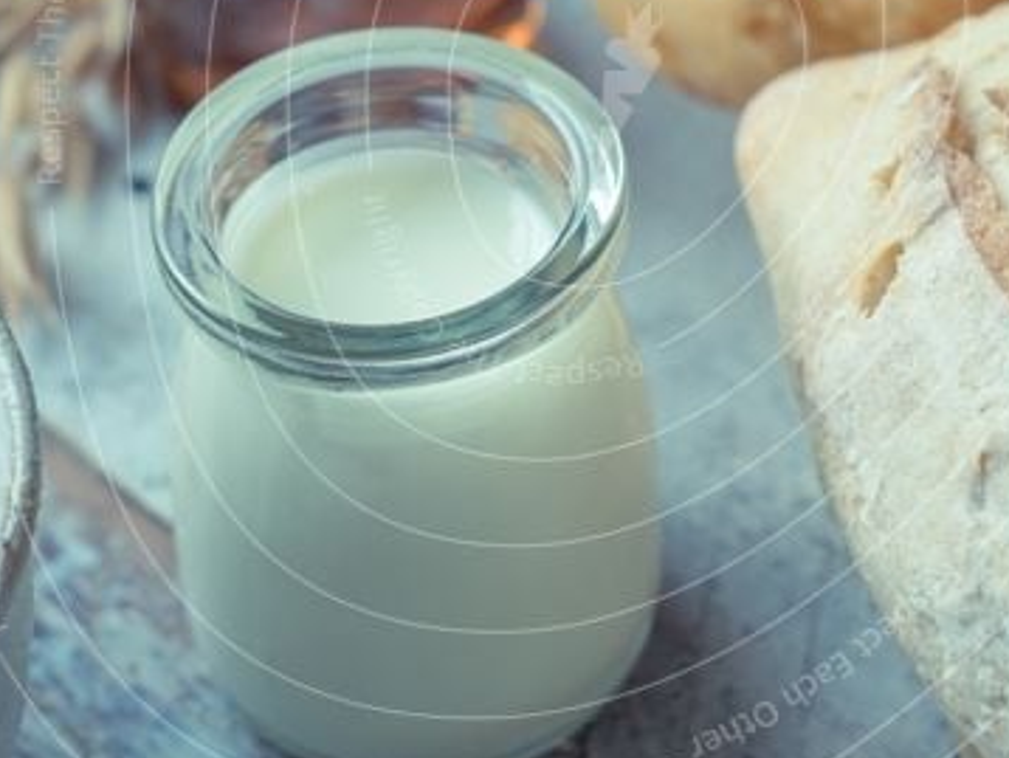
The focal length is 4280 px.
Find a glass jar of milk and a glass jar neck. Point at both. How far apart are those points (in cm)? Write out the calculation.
Glass jar of milk: pixel (410, 404), depth ≈ 51.8 cm
Glass jar neck: pixel (356, 125), depth ≈ 54.6 cm
Offset in the image plane ≈ 3.5 cm
Depth offset = 54.6 − 51.8 = 2.8 cm
Total distance = √(offset in the image plane² + depth offset²) = √(3.5² + 2.8²) = 4.5 cm
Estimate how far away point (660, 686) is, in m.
0.56
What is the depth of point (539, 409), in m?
0.53
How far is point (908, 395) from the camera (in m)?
0.52
